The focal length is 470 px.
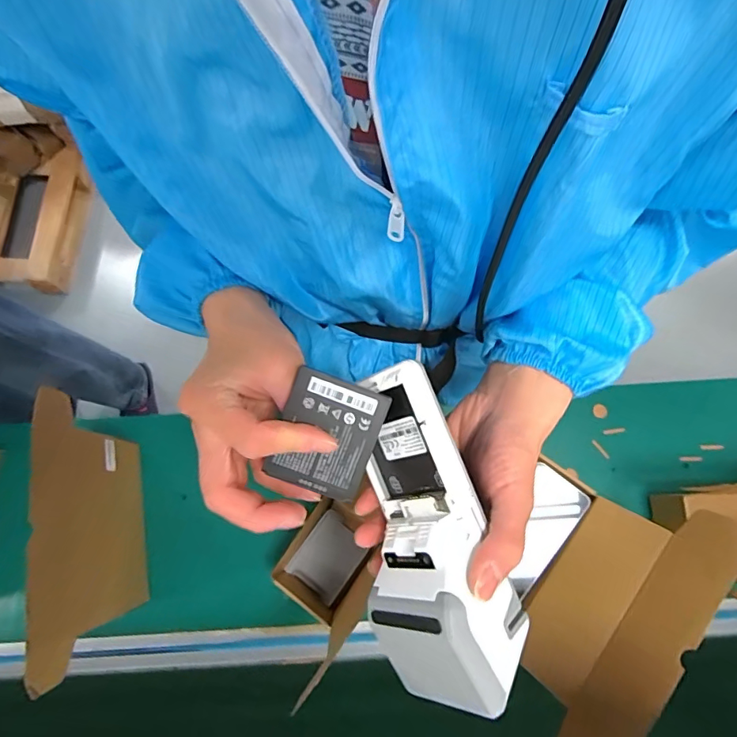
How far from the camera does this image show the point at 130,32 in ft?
0.750

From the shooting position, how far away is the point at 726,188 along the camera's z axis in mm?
259

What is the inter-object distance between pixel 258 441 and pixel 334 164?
168mm

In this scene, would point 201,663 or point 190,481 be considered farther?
point 190,481

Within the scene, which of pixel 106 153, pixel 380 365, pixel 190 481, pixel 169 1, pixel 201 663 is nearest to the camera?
pixel 169 1

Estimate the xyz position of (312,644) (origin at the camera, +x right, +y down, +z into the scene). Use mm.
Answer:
(-74, 365, 622)

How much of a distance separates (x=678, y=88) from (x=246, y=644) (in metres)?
0.714

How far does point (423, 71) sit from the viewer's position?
0.646 feet

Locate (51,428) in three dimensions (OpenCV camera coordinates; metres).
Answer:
(-0.334, 0.063, 0.495)

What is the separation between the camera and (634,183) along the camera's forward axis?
0.249m

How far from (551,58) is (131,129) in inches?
8.41

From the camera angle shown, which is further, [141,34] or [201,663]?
[201,663]

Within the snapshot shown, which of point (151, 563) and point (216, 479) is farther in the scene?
point (151, 563)

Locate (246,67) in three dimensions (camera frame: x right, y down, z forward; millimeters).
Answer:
(-57, -140, 219)

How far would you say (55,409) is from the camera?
19.87 inches

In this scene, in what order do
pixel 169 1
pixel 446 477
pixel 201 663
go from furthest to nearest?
pixel 201 663
pixel 446 477
pixel 169 1

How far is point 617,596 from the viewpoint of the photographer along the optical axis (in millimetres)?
523

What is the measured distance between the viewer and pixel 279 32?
0.573 ft

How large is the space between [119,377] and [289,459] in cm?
131.7

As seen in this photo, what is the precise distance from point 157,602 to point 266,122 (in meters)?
0.629

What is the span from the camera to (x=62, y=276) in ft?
5.240

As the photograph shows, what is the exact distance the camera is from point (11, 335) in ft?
3.111

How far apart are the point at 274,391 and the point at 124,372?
4.357 ft
